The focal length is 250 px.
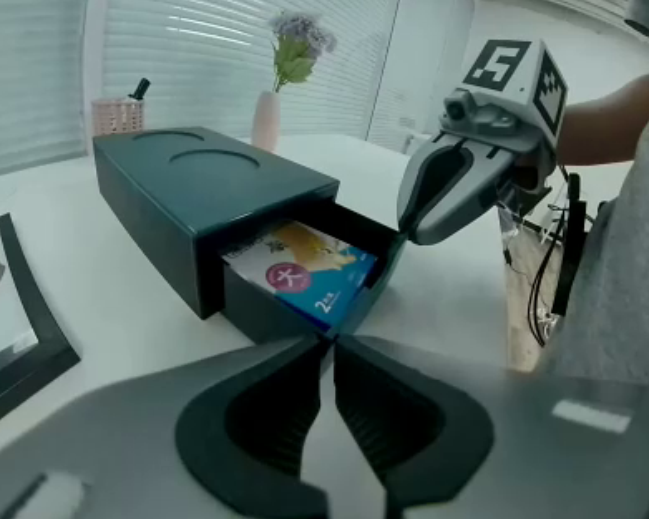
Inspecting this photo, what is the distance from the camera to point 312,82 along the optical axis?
0.660 meters

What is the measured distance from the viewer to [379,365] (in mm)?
83

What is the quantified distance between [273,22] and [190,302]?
0.519 metres

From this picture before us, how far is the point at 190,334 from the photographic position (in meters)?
0.148

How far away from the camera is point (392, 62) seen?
0.954 meters

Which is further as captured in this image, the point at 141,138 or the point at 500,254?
the point at 500,254

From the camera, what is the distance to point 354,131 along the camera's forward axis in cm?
100.8

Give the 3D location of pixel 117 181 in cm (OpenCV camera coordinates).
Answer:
(-18.3, -6.2, 17.5)

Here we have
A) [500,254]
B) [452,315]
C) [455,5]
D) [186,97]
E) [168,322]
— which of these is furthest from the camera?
[455,5]

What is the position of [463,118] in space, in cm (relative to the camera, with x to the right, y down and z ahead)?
(12.9, -12.5, 18.6)

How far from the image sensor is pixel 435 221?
0.183 metres

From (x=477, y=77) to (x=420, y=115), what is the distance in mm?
1917

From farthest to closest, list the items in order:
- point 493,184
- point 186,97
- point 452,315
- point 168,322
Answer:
point 186,97, point 452,315, point 493,184, point 168,322

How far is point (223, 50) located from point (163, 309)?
55.6 centimetres

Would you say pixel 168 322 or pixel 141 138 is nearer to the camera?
pixel 168 322

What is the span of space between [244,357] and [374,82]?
1.206m

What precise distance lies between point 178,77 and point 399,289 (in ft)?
1.798

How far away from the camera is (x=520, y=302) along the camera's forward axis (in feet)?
4.975

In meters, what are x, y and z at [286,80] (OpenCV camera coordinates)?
(-0.081, -0.362, 0.423)

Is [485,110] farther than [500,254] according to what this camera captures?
No

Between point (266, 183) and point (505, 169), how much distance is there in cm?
19.4

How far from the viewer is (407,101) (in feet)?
4.361

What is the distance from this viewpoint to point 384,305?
0.207 metres
